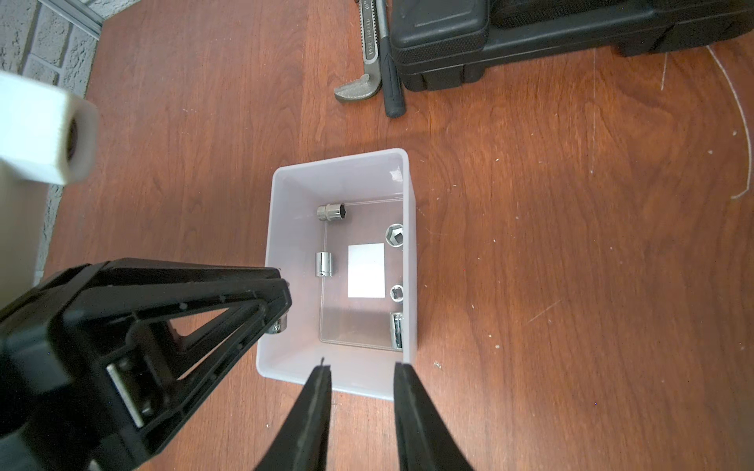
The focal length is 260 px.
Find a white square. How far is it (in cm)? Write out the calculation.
Pixel: (367, 254)
Edges: (348, 270), (384, 270)
Span in pixels = 384 - 348 = 36 px
Physical span ≈ 3.5 cm
Distance from the camera = focal length × physical span / span in pixels = 260 × 3.5 / 36 = 25.3 cm
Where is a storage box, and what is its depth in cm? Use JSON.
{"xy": [339, 326], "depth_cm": 24.3}
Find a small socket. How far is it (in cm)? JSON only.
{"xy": [331, 211], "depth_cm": 25.0}
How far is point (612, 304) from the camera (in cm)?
18.2
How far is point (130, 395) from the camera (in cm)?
10.6
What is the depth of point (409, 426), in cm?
7.2
